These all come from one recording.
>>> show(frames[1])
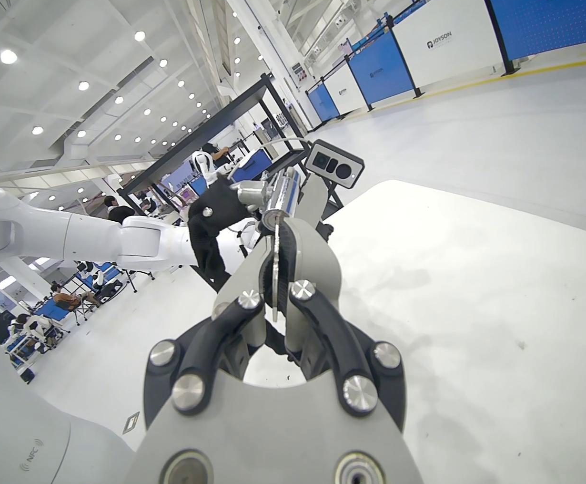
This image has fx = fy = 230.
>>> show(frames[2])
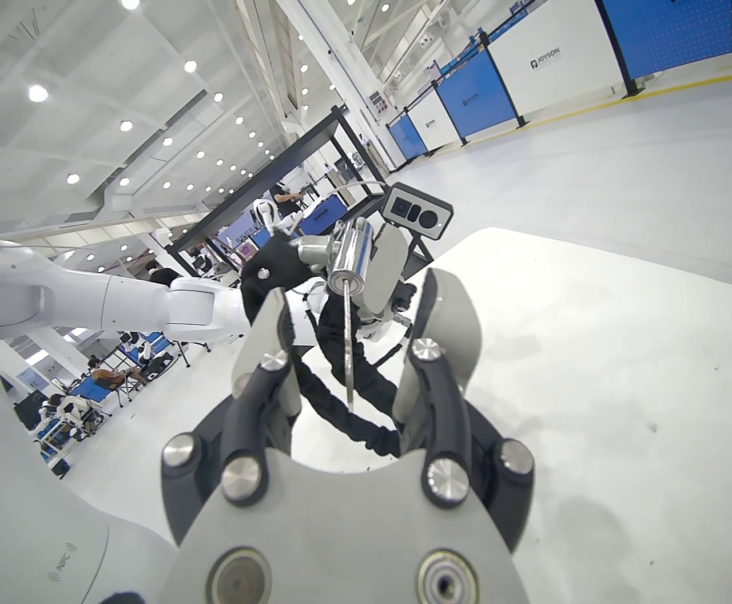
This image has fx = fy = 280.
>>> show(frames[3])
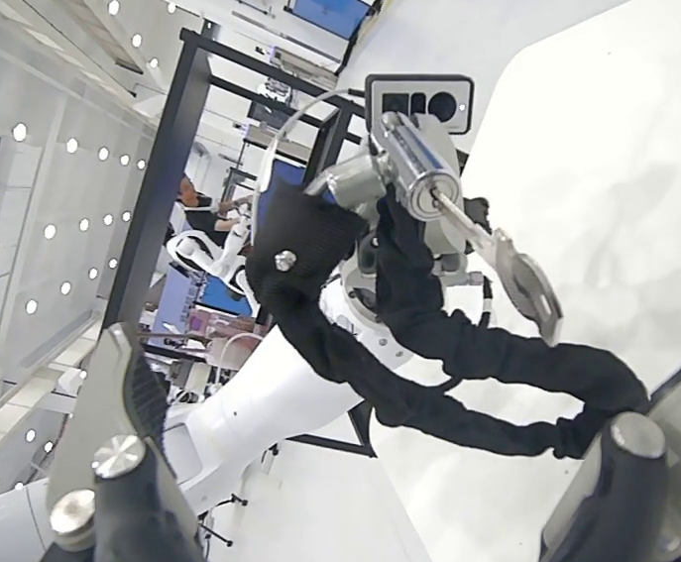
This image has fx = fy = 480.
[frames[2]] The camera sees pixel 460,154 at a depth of 4.42 meters.
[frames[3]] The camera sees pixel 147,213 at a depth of 1.03 meters.
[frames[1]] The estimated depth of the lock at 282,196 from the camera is 0.14 meters.
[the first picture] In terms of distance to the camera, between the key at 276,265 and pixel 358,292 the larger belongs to pixel 358,292.
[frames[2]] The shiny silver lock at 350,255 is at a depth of 0.14 meters.
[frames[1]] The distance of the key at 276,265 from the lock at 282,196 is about 0.05 meters.
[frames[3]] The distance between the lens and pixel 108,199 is 6.46 meters.
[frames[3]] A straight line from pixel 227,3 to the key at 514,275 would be 4.93 meters long.
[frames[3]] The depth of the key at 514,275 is 0.14 meters.
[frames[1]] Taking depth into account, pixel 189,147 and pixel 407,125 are 2.96 meters apart.
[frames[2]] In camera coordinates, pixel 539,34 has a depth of 2.70 meters.
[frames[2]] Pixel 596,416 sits 0.24 meters from the camera.
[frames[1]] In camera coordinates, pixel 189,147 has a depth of 0.97 meters.
